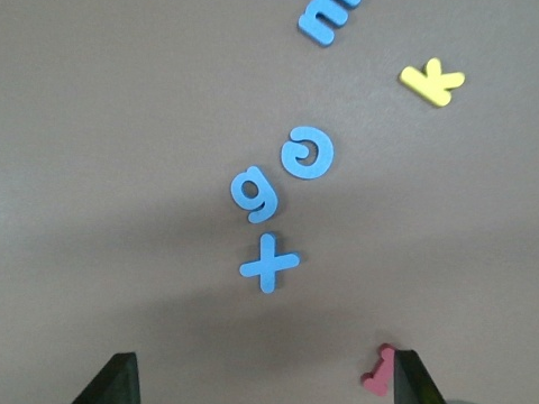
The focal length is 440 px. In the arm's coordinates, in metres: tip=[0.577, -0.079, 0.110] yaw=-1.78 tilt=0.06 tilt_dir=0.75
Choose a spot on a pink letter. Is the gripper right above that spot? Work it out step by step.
Pink letter: at (380, 370)
Spot straight below the gripper: (285, 279)
Offset right in the image ≈ 0.060 m
Offset up in the image ≈ -0.059 m
Image right, in the arm's axes = (cos(yaw), sin(yaw)) = (cos(-1.78), sin(-1.78)) = (-0.208, -0.978)
Image up, in the arm's axes = (-sin(yaw), cos(yaw)) = (0.978, -0.208)
Move = offset right × image right + offset up × image up = 0.060 × (-0.208, -0.978) + (-0.059) × (0.978, -0.208) = (-0.070, -0.046) m
New position = tip + move = (0.577, -0.079) + (-0.070, -0.046) = (0.507, -0.125) m
Distance to move = √((-0.070)² + (-0.046)²) = 0.084 m
Lined up (within 0.02 m)? 0.084 ≥ 0.02, so no
